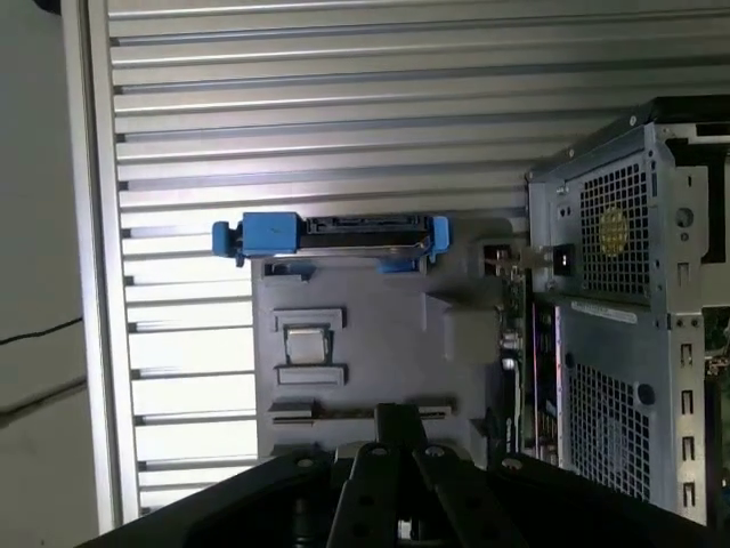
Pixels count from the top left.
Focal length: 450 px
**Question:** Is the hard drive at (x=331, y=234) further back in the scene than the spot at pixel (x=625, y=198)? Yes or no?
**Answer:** No.

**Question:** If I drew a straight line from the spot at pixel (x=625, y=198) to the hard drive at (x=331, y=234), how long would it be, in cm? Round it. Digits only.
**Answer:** 18

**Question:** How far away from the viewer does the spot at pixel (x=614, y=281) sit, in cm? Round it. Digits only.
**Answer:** 27

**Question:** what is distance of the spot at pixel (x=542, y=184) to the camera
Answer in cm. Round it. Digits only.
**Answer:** 36

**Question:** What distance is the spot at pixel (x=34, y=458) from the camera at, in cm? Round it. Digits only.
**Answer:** 107

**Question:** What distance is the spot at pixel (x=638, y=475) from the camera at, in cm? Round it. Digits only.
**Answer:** 24

